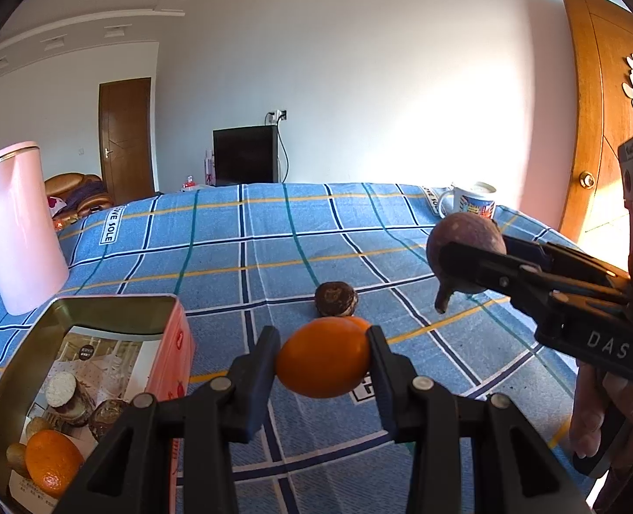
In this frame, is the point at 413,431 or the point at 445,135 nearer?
the point at 413,431

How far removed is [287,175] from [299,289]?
163.3cm

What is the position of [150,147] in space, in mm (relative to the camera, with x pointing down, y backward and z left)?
(-1782, -3437, 2677)

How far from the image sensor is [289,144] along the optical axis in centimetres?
168.4

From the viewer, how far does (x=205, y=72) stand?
2072mm

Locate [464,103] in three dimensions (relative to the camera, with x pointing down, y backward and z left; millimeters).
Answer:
(-706, -926, -665)

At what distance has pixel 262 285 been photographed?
10.97 inches

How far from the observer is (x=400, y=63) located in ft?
3.38

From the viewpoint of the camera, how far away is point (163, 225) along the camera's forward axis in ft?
1.22

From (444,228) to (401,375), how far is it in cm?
8.9

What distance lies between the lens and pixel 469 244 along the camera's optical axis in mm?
123

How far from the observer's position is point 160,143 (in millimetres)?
3284

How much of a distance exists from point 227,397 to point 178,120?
3611 millimetres

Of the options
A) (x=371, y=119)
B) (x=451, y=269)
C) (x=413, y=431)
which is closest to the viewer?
(x=413, y=431)

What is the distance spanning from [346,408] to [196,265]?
0.832 feet

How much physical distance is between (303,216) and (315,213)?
23 mm

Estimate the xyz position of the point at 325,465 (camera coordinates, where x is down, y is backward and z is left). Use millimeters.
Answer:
(116, -114, -4)

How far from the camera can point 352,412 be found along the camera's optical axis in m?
0.15

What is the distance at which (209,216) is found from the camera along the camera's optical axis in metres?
0.40

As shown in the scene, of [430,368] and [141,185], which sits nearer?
[430,368]

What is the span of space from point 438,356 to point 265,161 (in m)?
1.65

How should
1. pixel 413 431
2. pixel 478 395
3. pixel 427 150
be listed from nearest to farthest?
pixel 413 431, pixel 478 395, pixel 427 150
